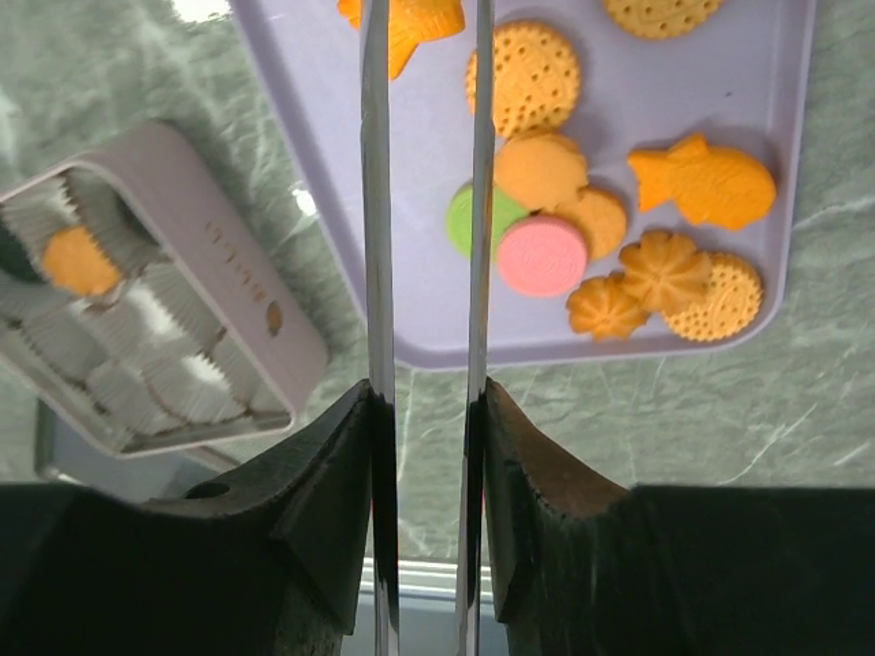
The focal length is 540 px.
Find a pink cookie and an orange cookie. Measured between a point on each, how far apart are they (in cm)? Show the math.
Pink cookie: at (542, 252), depth ≈ 26.2 cm
Orange cookie: at (730, 304), depth ≈ 26.4 cm
Difference across the image ≈ 9.7 cm
Depth difference = 26.4 - 26.2 = 0.2 cm
Total distance = √(difference across the image² + depth difference²) = √(9.7² + 0.2²) = 9.7 cm
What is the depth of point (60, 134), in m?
0.30
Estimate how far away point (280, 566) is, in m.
0.06
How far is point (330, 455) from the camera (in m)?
0.09
